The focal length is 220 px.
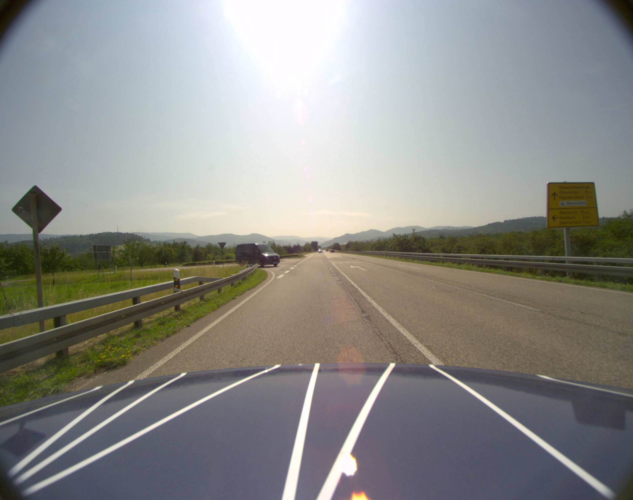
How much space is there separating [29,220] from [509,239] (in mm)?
42593

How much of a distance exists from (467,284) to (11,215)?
1277 cm

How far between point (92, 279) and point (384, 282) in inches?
1297

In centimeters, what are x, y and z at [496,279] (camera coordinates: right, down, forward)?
(805, 122, 1004)

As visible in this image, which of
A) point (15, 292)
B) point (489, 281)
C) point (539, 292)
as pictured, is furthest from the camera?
point (15, 292)

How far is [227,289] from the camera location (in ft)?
32.2

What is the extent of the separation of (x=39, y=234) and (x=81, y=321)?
1.74 metres

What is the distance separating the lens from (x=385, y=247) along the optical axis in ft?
157

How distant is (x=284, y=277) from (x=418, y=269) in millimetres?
8843

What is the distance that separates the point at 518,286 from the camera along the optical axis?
8306 mm

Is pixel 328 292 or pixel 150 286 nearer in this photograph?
pixel 328 292

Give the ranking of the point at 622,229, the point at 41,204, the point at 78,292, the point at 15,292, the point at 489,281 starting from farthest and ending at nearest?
the point at 622,229 > the point at 15,292 > the point at 78,292 > the point at 489,281 > the point at 41,204

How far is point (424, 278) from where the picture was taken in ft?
35.8

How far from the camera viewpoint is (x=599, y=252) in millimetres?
21560

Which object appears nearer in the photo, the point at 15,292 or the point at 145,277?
the point at 15,292

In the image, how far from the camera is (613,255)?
2024 cm

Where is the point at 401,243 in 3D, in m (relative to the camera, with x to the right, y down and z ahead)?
(14.93, -1.58, 39.47)

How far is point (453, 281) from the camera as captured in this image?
989 centimetres

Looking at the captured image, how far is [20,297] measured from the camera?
1465 cm

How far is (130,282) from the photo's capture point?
67.2 ft

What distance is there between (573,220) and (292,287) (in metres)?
12.8

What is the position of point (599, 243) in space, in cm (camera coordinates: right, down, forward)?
(2856, -94, 2253)

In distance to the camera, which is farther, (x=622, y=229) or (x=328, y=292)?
(x=622, y=229)
